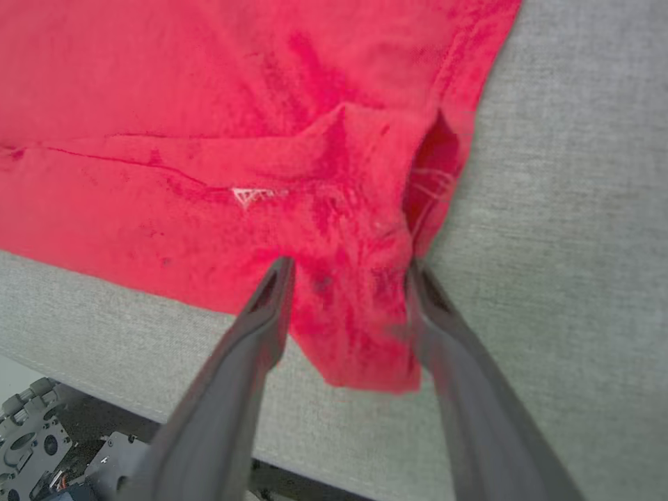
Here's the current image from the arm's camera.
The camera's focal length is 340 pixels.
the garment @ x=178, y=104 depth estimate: 15.4 cm
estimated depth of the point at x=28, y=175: 16.9 cm
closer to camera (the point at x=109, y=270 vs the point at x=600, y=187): The point at x=600, y=187
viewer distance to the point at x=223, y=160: 13.8 cm
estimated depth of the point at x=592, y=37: 11.1 cm
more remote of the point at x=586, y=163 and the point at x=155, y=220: The point at x=155, y=220
